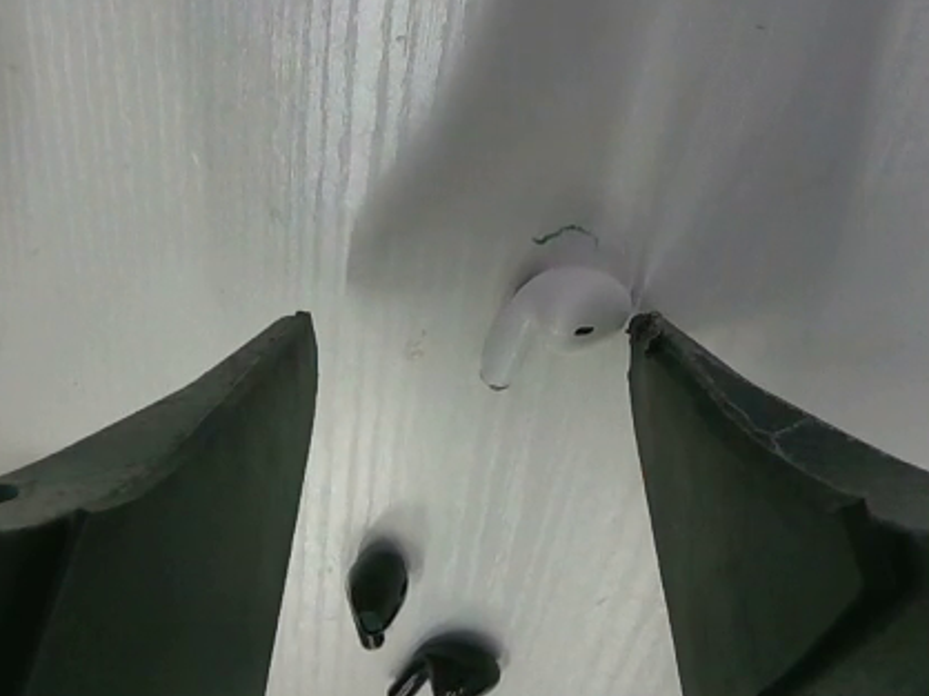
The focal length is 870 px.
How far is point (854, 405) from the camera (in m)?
0.153
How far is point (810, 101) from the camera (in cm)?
12.9
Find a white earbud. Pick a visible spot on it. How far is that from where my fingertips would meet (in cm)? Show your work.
Where the fingertips would meet: pixel (471, 332), depth ≈ 14.9 cm
White earbud: pixel (567, 307), depth ≈ 15.2 cm
Ahead = object depth - fingertip depth = 15.2 - 14.9 = 0.3 cm
Right of the fingertips ≈ 1.7 cm
Down from the fingertips ≈ -0.4 cm
Straight-line distance = sqrt(ahead^2 + right^2 + down^2) = sqrt(0.3^2 + 1.7^2 + (-0.4)^2) = 1.8 cm
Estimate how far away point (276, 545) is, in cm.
11.9
